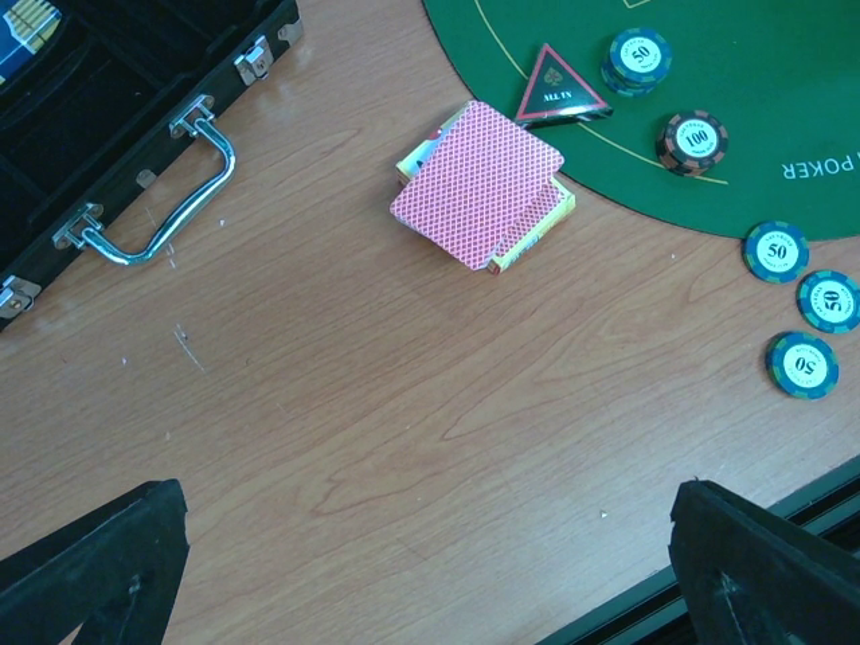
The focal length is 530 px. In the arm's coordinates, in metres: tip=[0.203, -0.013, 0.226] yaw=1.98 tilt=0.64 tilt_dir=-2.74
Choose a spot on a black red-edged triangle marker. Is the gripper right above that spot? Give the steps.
Black red-edged triangle marker: pixel (559, 94)
Going straight down, the gripper lands at: (429, 460)
Error right in the picture ~ 0.086 m
Error up in the picture ~ 0.230 m
Picture right, in the arm's axes = (cos(yaw), sin(yaw)) = (cos(1.98), sin(1.98)) = (-0.398, 0.917)
Picture up, in the arm's axes = (-sin(yaw), cos(yaw)) = (-0.917, -0.398)
Move = error right * picture right + error up * picture up = 0.086 * (-0.398, 0.917) + 0.230 * (-0.917, -0.398) = (-0.245, -0.013) m
Target = tip + move = (0.203, -0.013) + (-0.245, -0.013) = (-0.042, -0.026) m
Length of the move = sqrt((-0.245)**2 + (-0.013)**2) = 0.245 m
Lined up (within 0.02 m)? 0.245 >= 0.02, so no
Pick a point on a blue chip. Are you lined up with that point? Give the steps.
Blue chip: pixel (774, 245)
Going straight down, the gripper lands at: (429, 460)
Error right in the picture ~ 0.219 m
Error up in the picture ~ 0.130 m
Picture right, in the arm's axes = (cos(yaw), sin(yaw)) = (cos(1.98), sin(1.98)) = (-0.398, 0.917)
Picture up, in the arm's axes = (-sin(yaw), cos(yaw)) = (-0.917, -0.398)
Move = error right * picture right + error up * picture up = 0.219 * (-0.398, 0.917) + 0.130 * (-0.917, -0.398) = (-0.206, 0.149) m
Target = tip + move = (0.203, -0.013) + (-0.206, 0.149) = (-0.003, 0.136) m
Length of the move = sqrt((-0.206)**2 + 0.149**2) = 0.254 m
Lined up (within 0.02 m)? 0.254 >= 0.02, so no
